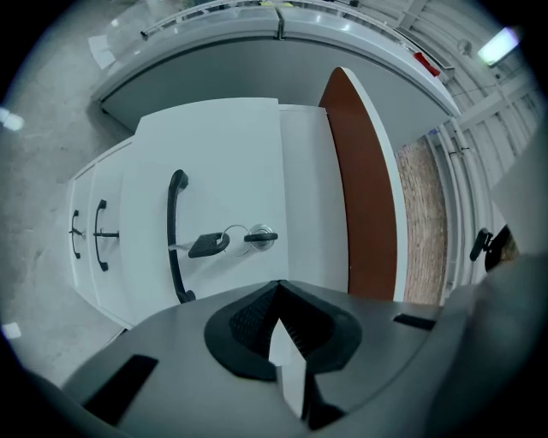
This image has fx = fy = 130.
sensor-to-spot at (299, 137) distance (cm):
13.5
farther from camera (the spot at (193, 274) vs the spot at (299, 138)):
spot at (299, 138)
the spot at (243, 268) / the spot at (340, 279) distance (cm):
10.2
